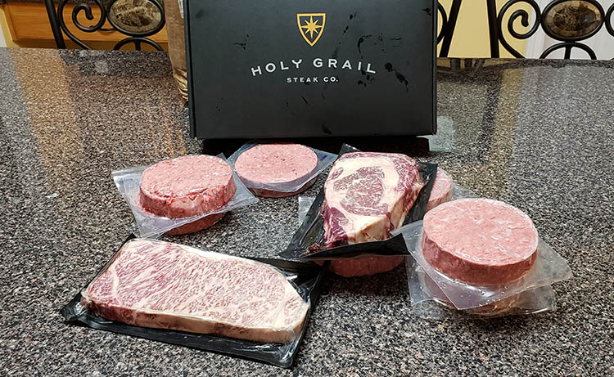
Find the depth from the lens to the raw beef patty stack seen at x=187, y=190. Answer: 85.6 cm.
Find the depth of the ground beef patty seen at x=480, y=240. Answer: 72.4 cm.
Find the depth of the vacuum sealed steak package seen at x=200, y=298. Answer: 71.1 cm.
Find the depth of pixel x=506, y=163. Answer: 100.8 cm.
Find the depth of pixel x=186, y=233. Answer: 85.5 cm.
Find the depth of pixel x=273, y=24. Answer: 99.2 cm.
